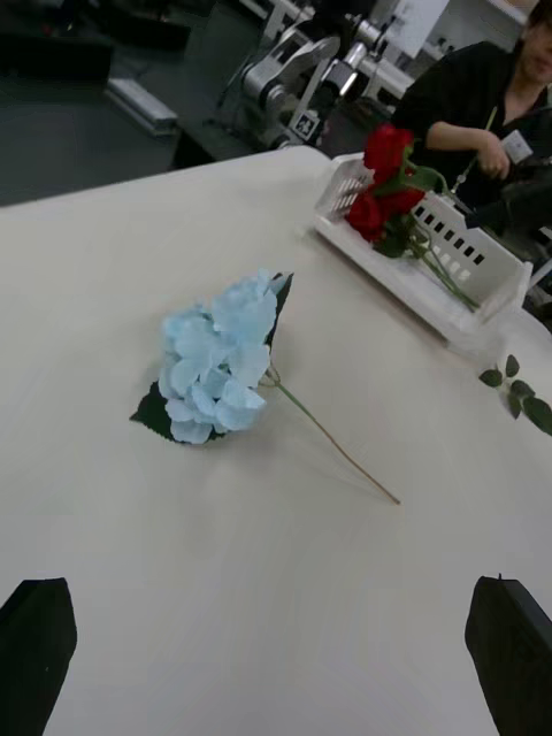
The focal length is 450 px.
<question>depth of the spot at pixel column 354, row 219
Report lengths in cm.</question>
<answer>around 81.1 centimetres</answer>
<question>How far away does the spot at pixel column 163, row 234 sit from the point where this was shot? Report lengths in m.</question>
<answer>around 0.572 metres</answer>
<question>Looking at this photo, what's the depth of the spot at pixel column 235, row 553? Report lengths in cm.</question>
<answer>around 34.7 centimetres</answer>
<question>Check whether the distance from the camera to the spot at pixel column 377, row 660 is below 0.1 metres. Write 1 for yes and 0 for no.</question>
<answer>0</answer>
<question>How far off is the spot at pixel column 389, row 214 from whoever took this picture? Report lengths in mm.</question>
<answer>around 820 millimetres</answer>
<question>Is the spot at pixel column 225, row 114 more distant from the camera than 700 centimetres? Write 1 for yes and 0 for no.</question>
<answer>0</answer>
